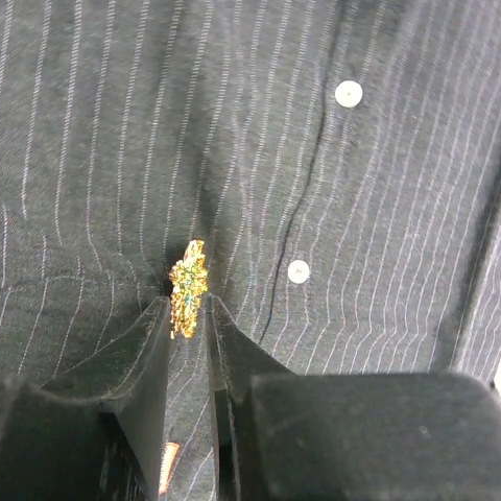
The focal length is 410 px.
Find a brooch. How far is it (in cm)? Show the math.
Pixel: (188, 276)
Edge pixels: (187, 248), (190, 337)
Size in the image = sqrt((190 - 187)^2 + (337 - 248)^2) = 89 px
Real size ≈ 3.7 cm
Distance from the camera = focal length * real size / size in the image = 410 * 3.7 / 89 = 17.0 cm
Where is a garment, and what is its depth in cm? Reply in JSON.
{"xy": [56, 141], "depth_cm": 14.8}
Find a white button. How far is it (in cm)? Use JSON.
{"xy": [349, 93], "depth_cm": 19.8}
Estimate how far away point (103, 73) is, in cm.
14.9
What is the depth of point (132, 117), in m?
0.16
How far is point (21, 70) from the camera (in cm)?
13.8
